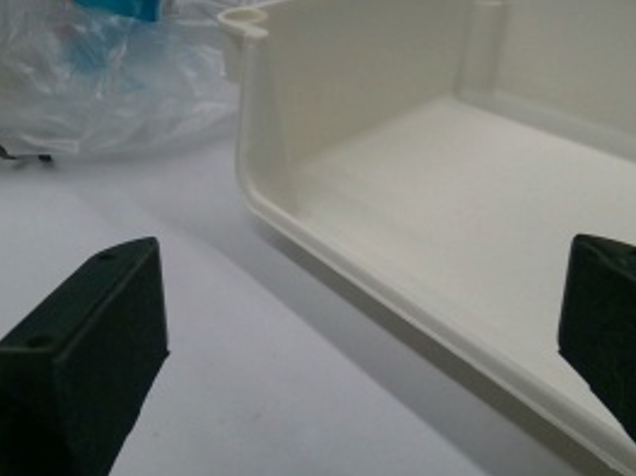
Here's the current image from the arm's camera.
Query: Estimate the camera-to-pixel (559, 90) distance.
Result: 291 mm
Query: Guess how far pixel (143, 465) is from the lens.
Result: 144 mm
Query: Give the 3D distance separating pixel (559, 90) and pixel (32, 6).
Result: 272 mm
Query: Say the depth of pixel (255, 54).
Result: 181 mm
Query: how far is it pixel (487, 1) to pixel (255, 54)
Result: 176 mm
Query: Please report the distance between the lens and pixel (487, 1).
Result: 292 mm
